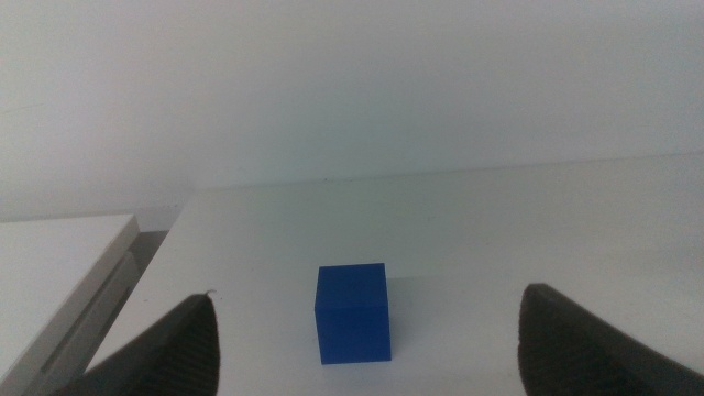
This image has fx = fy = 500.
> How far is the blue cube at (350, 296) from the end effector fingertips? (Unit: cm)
Roughly 22.9 cm
